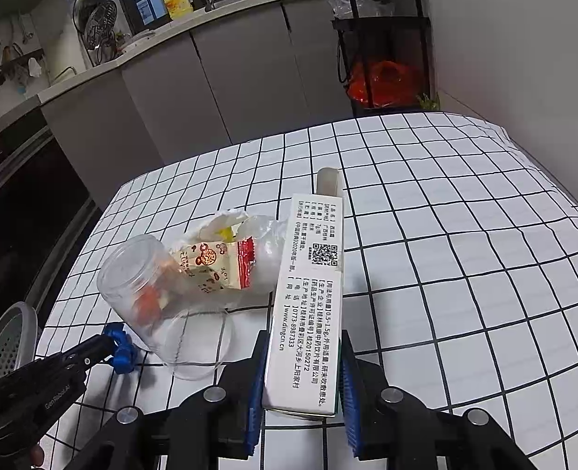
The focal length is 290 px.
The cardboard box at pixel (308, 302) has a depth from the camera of 10.4 centimetres.
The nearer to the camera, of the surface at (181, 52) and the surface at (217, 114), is the surface at (181, 52).
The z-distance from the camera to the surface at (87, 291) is 30.9 centimetres.
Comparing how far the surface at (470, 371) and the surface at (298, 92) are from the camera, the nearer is the surface at (470, 371).
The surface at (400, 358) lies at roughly 16.1 centimetres from the camera.
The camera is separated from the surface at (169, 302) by 16.4 centimetres.
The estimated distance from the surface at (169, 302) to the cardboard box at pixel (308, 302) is 10.3 centimetres.
